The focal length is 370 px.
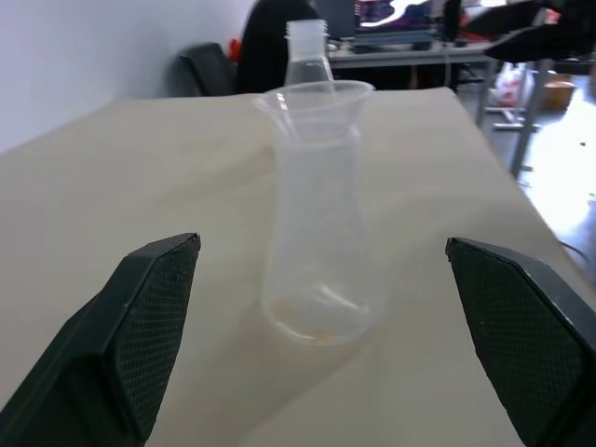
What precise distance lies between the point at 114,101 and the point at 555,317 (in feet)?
3.224

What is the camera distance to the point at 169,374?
78mm

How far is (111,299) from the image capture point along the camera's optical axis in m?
0.064

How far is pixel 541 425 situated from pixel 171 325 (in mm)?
74

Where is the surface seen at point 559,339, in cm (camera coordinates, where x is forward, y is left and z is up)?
(6.1, -4.5, -1.9)

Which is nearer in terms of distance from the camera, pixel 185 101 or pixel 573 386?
pixel 573 386

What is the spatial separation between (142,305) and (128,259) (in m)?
0.014

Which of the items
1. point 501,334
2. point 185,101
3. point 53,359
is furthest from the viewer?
point 185,101

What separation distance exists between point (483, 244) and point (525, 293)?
0.89 inches

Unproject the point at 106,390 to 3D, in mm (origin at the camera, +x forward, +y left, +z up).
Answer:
(58, 30, -27)

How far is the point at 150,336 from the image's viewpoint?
0.225 feet

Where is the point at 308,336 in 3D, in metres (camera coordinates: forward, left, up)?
(0.231, -0.008, -0.070)

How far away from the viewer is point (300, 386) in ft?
0.666

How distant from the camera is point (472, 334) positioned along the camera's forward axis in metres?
0.090

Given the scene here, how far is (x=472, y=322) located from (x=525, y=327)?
2.1 cm

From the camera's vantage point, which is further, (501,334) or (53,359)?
(501,334)

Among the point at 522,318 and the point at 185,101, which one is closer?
the point at 522,318

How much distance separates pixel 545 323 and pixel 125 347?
73 mm

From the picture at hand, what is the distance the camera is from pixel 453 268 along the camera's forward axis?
0.329 feet

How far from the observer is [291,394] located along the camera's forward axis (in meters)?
0.199

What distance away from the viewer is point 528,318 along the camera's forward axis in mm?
68

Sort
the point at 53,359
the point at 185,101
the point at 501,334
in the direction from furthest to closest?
the point at 185,101 > the point at 501,334 > the point at 53,359

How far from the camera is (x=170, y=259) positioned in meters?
0.080
